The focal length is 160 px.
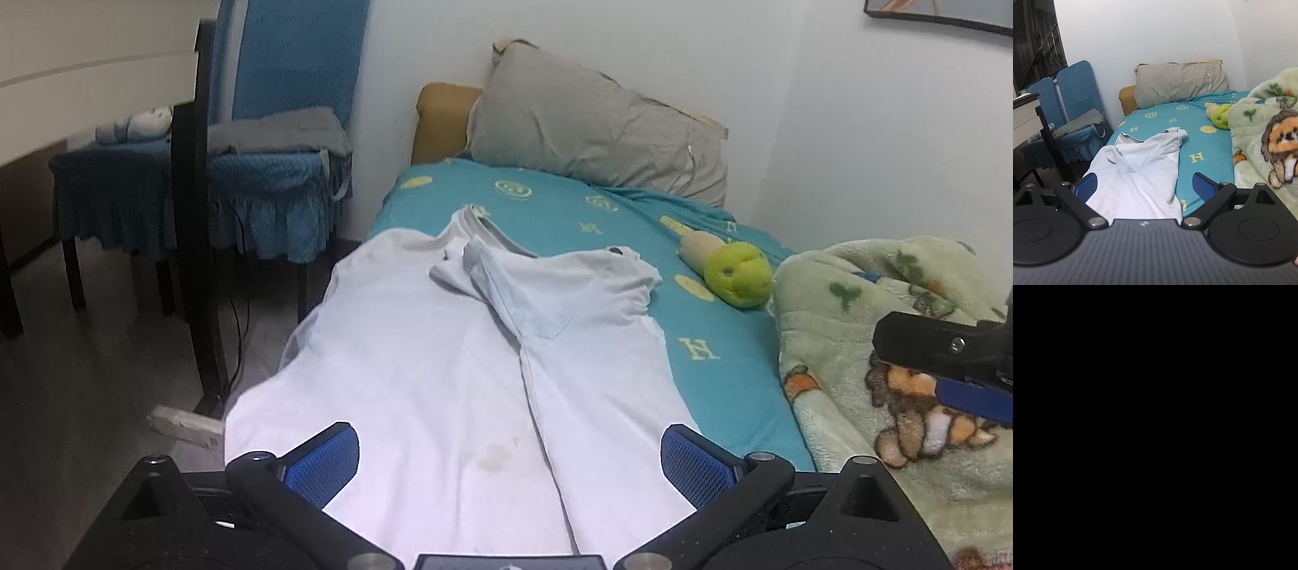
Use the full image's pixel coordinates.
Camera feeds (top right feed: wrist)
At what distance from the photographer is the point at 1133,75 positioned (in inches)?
48.90

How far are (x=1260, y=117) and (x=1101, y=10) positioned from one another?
4.675 feet

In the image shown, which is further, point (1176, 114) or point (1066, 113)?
point (1066, 113)

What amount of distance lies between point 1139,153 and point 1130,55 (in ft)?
3.198

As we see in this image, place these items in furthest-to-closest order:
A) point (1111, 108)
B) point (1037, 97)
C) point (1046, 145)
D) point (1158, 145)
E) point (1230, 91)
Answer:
point (1111, 108), point (1230, 91), point (1046, 145), point (1037, 97), point (1158, 145)

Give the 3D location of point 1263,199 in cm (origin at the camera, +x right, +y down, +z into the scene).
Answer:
(6.2, 3.3, 7.4)

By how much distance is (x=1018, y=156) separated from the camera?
1226mm

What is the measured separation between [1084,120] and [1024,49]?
49.99 inches

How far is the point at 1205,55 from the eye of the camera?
1.153 m

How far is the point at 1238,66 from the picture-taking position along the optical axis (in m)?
1.171

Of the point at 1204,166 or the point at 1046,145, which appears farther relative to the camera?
the point at 1046,145

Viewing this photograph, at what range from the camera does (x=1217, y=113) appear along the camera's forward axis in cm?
64.4

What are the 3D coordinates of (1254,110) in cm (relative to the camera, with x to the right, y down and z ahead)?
(27.7, -8.5, 39.0)

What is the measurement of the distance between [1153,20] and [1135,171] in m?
1.209

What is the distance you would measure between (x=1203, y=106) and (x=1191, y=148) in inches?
18.67

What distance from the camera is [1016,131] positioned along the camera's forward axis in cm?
52.7

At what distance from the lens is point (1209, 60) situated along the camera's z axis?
3.632ft

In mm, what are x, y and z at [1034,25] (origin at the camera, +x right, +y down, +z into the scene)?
(-1332, -1312, 1077)

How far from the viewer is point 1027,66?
1.252m

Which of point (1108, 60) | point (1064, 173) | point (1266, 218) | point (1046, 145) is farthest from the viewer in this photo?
point (1108, 60)

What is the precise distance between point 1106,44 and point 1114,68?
221mm

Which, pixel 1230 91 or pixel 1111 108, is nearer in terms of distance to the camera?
pixel 1230 91

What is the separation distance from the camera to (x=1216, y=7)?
0.951 meters
